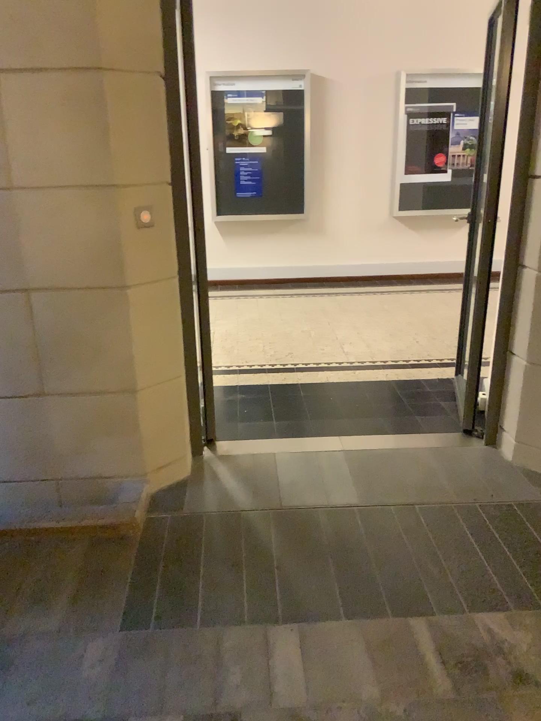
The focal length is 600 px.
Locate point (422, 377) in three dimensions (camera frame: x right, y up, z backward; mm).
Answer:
(1020, -165, -3986)

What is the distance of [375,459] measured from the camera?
9.59 ft

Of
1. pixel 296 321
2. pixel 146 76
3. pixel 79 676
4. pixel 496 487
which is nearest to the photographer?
pixel 79 676

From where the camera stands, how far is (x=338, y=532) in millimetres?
2361

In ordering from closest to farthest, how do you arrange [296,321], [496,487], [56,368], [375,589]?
[375,589] < [56,368] < [496,487] < [296,321]

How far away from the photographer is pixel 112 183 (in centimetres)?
224

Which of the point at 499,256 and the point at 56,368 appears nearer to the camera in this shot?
the point at 56,368

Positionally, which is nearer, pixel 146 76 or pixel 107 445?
pixel 146 76

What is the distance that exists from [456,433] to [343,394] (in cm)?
79

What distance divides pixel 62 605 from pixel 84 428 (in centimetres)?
76

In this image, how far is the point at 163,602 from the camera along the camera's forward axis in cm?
200

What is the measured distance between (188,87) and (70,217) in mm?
788

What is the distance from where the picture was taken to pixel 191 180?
265 centimetres

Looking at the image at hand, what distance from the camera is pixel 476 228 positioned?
286cm

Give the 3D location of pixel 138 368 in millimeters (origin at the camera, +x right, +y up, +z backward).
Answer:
(-547, -68, -2496)

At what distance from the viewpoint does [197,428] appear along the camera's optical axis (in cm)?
297

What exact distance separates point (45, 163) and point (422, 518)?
1999 mm

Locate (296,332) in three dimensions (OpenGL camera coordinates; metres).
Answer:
(0.21, 0.16, -4.78)

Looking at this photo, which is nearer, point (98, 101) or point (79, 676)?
point (79, 676)

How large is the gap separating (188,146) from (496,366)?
5.78 ft

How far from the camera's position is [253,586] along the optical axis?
2076 millimetres

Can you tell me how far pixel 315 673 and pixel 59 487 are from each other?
139cm

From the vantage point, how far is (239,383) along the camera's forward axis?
12.8 feet
